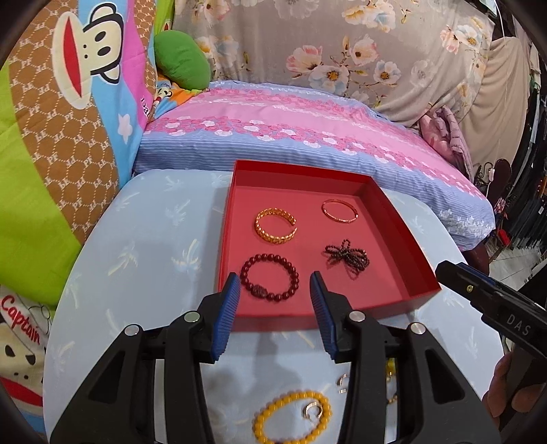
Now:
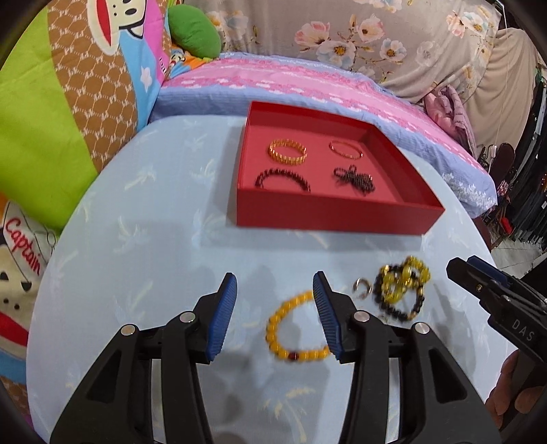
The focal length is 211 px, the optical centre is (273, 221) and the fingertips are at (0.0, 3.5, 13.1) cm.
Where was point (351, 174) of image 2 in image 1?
[344, 252]
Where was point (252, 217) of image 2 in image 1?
[238, 320]
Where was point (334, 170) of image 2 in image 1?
[325, 247]
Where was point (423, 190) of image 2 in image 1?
[419, 261]
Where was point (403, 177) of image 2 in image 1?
[398, 241]
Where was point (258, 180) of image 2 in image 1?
[243, 272]
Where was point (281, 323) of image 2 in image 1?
[267, 421]
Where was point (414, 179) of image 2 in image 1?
[410, 247]
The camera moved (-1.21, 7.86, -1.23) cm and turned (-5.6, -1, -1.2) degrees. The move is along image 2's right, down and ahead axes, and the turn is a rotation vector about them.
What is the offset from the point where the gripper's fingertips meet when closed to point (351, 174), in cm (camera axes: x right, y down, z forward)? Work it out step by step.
Same point in image 1: (344, 252)
Lens distortion: too large to triangulate
Depth by eye ≈ 26.9 cm
Right of the camera ≈ 10.6 cm
Down from the camera ≈ -6.4 cm
From the fingertips = (right, down, depth) - fingertips = (10.6, -6.4, 26.9) - (0.0, 3.5, 13.1) = (10.6, -9.9, 13.8) cm
Between the fingers? no
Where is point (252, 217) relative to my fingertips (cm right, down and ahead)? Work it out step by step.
Same point in image 1: (238, 320)
Lens distortion: too large to triangulate
Depth by eye ≈ 18.5 cm
Right of the camera = (x - centre x) * depth / focal length = (252 - 273) * 18.5 / 211 = -1.8 cm
Down from the camera = (y - centre y) * depth / focal length = (217 - 221) * 18.5 / 211 = -0.4 cm
From the fingertips = (right, down, depth) - fingertips = (-1.8, -0.4, 18.5) - (0.0, 3.5, 13.1) = (-1.8, -3.9, 5.4) cm
Between the fingers? no
